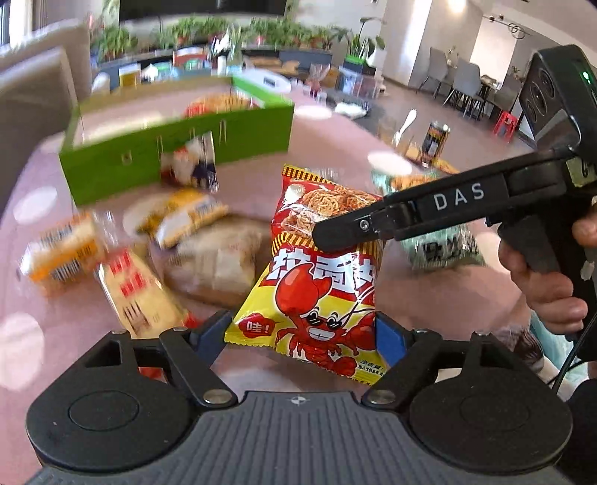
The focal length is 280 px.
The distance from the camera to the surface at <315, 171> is 32.5 centimeters.
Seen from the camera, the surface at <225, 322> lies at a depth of 12.9 centimeters.
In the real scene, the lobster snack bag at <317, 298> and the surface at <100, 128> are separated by 30.8 centimeters, point to point.
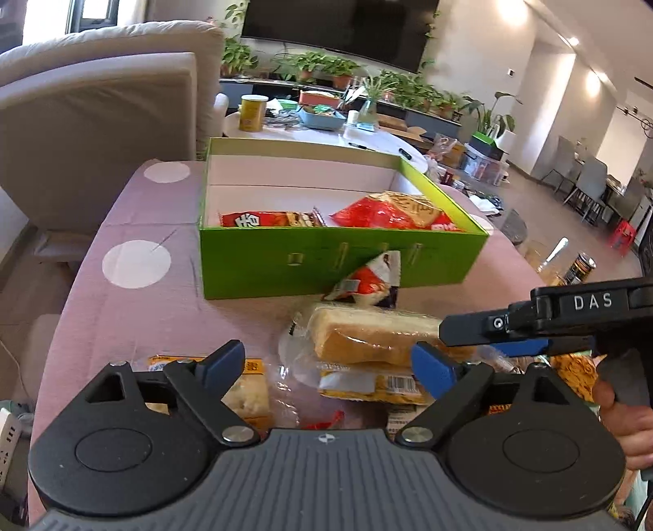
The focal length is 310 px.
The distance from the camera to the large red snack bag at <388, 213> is 27.0 centimeters.
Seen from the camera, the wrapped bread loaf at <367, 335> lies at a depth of 17.1 centimeters.
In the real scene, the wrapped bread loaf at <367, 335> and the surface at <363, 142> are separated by 98.3 centimeters, point to point.
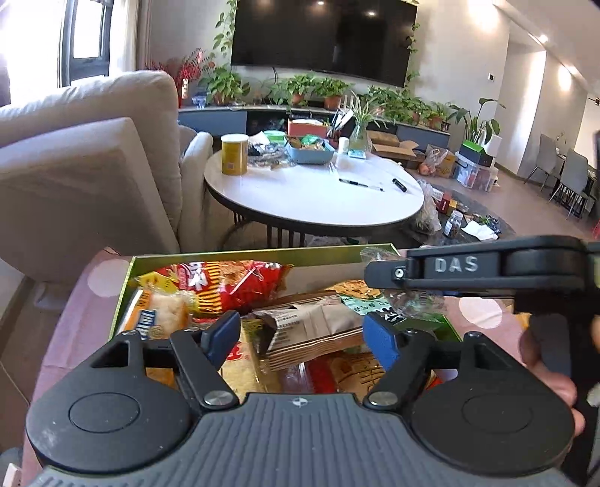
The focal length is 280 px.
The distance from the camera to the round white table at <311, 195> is 75.6 centimeters.
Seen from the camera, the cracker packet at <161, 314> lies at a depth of 16.5 centimeters.
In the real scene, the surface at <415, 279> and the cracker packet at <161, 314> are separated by 15.2 centimeters, point to point.
